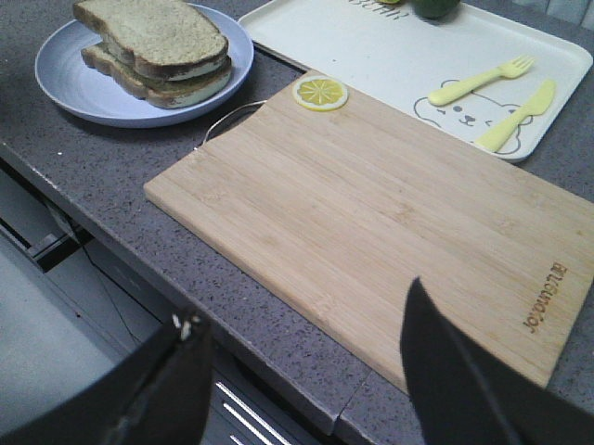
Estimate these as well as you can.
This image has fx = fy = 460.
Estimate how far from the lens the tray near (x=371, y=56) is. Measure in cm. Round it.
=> roughly 56 cm
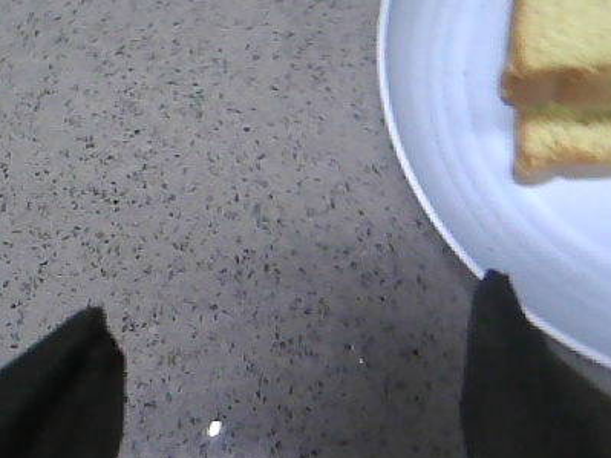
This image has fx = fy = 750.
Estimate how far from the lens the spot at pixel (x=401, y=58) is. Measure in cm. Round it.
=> roughly 27 cm
